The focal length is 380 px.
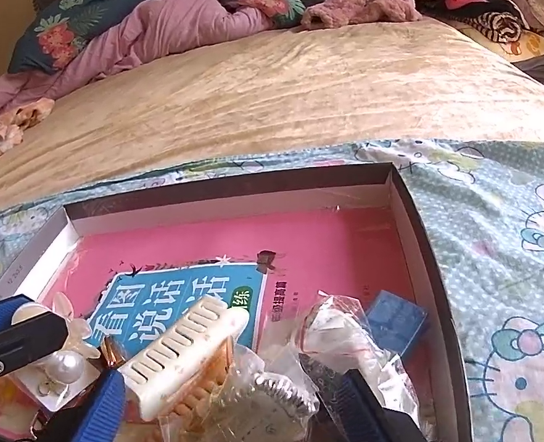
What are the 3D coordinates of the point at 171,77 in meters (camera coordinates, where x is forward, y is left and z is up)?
(0.902, 0.245, 0.376)

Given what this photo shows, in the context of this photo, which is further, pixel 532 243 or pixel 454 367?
pixel 532 243

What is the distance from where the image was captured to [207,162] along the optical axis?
40.1cm

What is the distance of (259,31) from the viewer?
4.303ft

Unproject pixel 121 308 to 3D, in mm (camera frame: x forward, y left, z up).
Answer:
(239, 102, -58)

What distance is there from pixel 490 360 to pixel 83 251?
32.7 cm

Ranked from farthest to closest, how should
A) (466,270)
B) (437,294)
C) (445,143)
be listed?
1. (445,143)
2. (466,270)
3. (437,294)

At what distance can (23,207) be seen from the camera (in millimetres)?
427

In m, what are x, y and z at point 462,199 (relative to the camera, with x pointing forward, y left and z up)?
(0.283, -0.155, 0.022)

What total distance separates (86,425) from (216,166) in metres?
0.340

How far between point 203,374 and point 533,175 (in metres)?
0.340

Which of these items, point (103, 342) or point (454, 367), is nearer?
point (454, 367)

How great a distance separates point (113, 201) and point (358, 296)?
226 millimetres

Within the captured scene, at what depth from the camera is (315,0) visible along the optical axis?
1.585m

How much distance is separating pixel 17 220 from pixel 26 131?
72.3 centimetres

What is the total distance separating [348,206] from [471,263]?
10.7cm

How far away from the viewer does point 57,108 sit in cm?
106.0

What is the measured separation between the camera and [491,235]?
0.790 ft

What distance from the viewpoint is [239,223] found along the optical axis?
0.303 meters

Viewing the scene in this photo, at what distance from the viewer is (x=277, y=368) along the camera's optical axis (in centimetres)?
13.7

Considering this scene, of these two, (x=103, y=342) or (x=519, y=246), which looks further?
(x=519, y=246)

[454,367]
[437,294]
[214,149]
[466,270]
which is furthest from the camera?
[214,149]

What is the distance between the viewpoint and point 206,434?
5.28 inches
